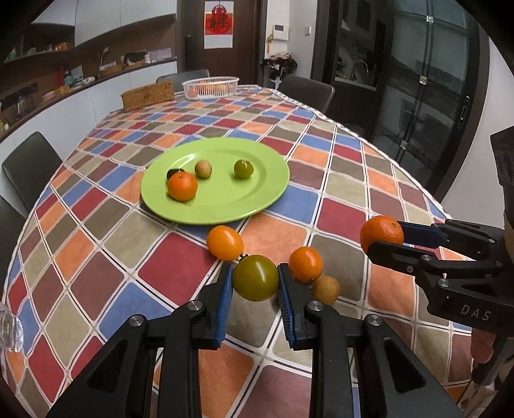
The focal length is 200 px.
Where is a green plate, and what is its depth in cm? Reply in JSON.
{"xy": [224, 198], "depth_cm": 25.7}
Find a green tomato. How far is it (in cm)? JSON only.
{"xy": [256, 275], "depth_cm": 10.6}
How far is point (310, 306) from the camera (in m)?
0.078
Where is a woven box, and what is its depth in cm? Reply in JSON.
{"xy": [143, 96], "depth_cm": 67.1}
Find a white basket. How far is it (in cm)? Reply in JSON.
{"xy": [211, 87], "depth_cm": 69.4}
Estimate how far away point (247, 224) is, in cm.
23.3
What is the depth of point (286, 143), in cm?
39.4
